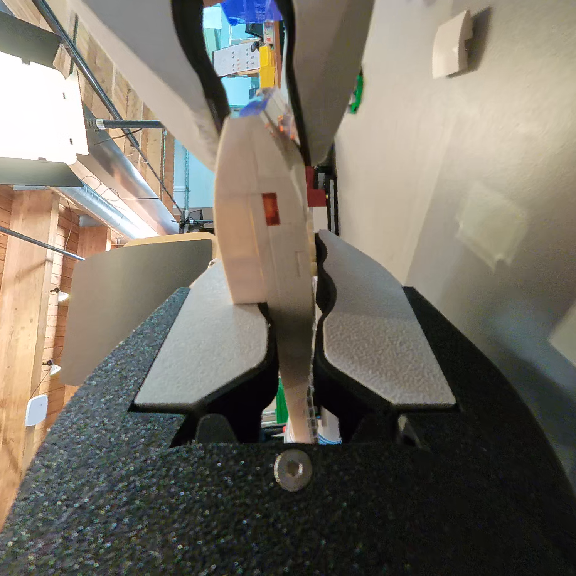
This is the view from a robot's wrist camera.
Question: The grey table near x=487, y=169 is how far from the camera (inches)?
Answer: 3.8 in.

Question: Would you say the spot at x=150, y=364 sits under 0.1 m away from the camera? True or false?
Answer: True.

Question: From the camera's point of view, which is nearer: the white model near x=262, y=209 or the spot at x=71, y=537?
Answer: The spot at x=71, y=537.

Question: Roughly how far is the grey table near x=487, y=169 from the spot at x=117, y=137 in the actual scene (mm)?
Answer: 5840 mm.

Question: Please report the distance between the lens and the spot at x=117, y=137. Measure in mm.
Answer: 4697 mm.

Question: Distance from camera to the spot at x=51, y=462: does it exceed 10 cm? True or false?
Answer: False.

